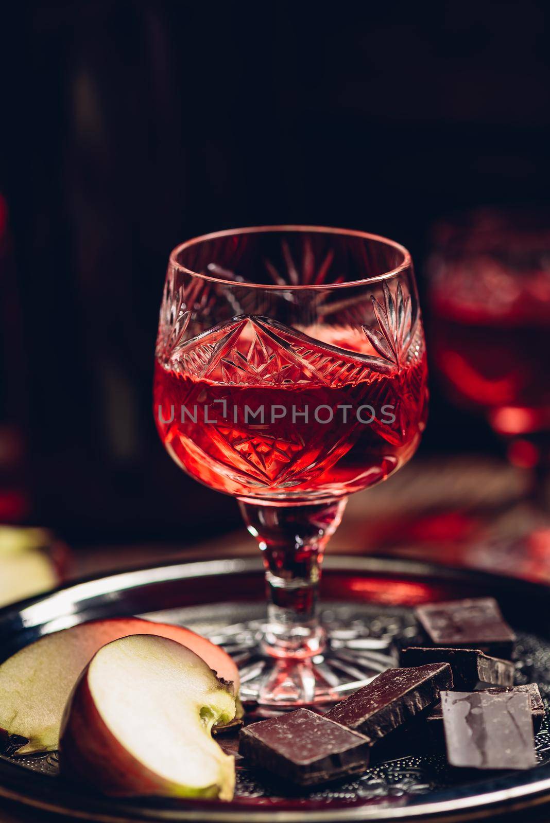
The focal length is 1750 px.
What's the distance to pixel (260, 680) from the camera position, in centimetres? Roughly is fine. ~47 cm
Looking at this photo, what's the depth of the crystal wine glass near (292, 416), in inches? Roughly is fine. ~17 in
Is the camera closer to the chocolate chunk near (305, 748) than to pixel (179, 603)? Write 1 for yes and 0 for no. 1
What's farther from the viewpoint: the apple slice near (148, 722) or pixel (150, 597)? pixel (150, 597)
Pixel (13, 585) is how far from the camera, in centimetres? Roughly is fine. ~61 cm
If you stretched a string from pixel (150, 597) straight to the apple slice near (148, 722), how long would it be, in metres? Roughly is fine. ~0.13 m
